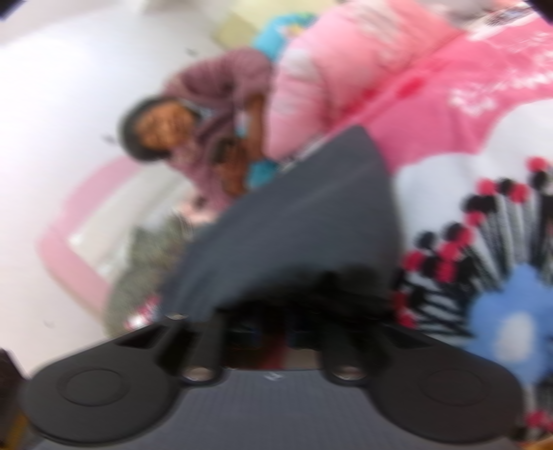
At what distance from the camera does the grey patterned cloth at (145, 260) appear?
76.0cm

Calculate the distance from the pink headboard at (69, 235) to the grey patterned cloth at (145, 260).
38.4cm

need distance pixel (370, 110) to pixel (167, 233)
69.8cm

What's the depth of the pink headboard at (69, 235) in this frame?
77.4cm

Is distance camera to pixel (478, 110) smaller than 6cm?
Nope

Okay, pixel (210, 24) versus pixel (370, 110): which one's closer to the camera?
Pixel (370, 110)

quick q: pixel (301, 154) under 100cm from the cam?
Yep

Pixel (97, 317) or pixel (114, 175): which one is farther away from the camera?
Pixel (114, 175)

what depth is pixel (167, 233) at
81.0cm

